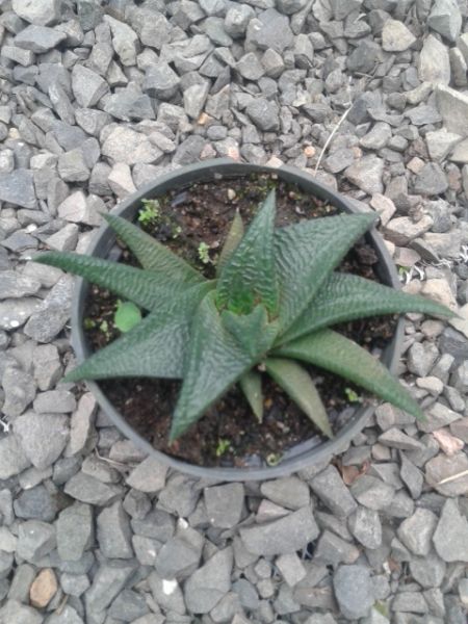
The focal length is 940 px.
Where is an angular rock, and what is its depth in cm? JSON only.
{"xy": [281, 534], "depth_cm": 37.5}
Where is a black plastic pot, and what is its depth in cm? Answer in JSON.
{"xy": [303, 449], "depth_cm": 34.5}
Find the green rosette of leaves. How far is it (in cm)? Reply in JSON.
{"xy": [248, 316], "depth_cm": 30.8}
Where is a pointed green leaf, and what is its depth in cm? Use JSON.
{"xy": [357, 304], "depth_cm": 31.8}
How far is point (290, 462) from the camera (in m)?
0.340
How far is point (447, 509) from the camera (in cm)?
38.7
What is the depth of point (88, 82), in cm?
43.9
